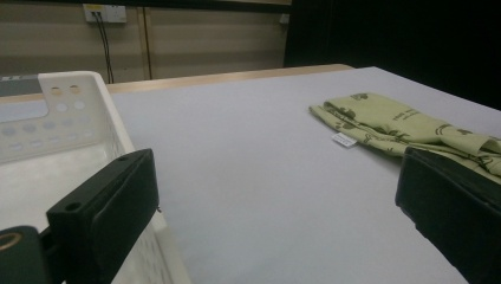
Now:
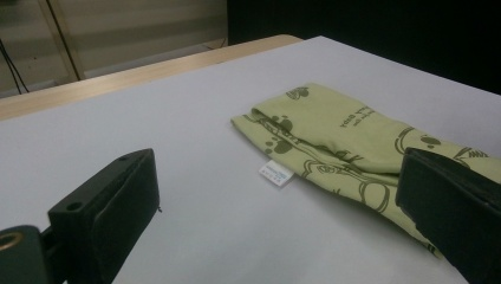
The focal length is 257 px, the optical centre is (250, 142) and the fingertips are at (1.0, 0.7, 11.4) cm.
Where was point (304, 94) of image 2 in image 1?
[364, 97]
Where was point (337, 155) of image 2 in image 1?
[390, 134]
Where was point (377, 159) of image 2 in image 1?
[420, 137]
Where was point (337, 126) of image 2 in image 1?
[390, 118]
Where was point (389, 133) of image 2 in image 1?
[431, 125]
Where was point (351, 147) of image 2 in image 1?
[401, 130]
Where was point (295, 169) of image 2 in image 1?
[359, 138]
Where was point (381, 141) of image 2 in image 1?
[424, 129]
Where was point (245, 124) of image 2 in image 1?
[319, 110]
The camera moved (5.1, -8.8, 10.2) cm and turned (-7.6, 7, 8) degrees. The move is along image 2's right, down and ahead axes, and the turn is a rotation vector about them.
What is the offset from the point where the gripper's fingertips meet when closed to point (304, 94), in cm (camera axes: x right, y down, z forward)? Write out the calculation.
Match in image 1: (364, 97)
Lens distortion: small
Corrected for the turn = (364, 97) rotated by (7.6, -7, -8) degrees = (322, 50)
Disparity in y = 50 - 94 = -44 px
Pixels from centre = 50 - 142 = -92 px
Depth = (focal length · move down - pixels from centre · move ahead) / disparity = (257 · (-8.8) - (-92) · 10.2) / (-44) = (-2261.6 - (-938.4)) / (-44) = -1323.2 / (-44) = 30.1 cm
Right of the camera = (x - centre x) · depth / focal length = (304 - 250) · 30.1 / 257 = 6.3 cm
Down from the camera = (y - centre y) · depth / focal length = (94 - 142) · 30.1 / 257 = -5.6 cm
Offset = (right, down, depth) - fingertips = (6.3, -5.6, 30.1) - (1.0, 0.7, 11.4) = (5.3, -6.3, 18.7) cm
Is that point where the fingertips would close? no
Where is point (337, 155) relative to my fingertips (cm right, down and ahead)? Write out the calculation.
Match in image 1: (390, 134)
Lens distortion: small
Corrected for the turn = (390, 134) rotated by (7.6, -7, -8) degrees = (349, 84)
Disparity in y = 84 - 155 = -71 px
Pixels from centre = 84 - 142 = -58 px
Depth = (focal length · move down - pixels from centre · move ahead) / disparity = (257 · (-8.8) - (-58) · 10.2) / (-71) = (-2261.6 - (-591.6)) / (-71) = -1670 / (-71) = 23.5 cm
Right of the camera = (x - centre x) · depth / focal length = (337 - 250) · 23.5 / 257 = 8.0 cm
Down from the camera = (y - centre y) · depth / focal length = (155 - 142) · 23.5 / 257 = 1.2 cm
Offset = (right, down, depth) - fingertips = (8.0, 1.2, 23.5) - (1.0, 0.7, 11.4) = (7.0, 0.5, 12.1) cm
Is that point where the fingertips would close? no
